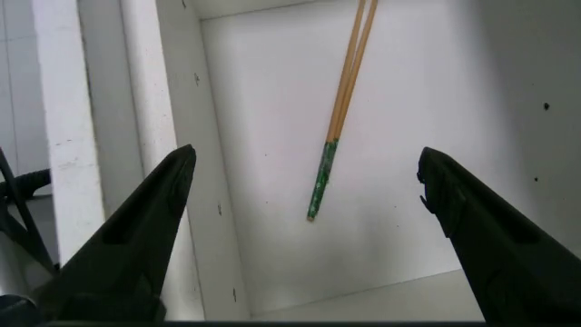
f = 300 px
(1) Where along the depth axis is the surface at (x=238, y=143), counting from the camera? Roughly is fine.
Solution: The depth is 28 centimetres.
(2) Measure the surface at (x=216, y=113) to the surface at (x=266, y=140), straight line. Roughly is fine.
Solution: 5 centimetres
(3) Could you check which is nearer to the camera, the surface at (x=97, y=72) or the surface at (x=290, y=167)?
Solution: Should be the surface at (x=97, y=72).
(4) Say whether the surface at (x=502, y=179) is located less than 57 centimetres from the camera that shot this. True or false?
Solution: True.
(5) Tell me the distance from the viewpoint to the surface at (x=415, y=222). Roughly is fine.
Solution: Looks like 27 centimetres.
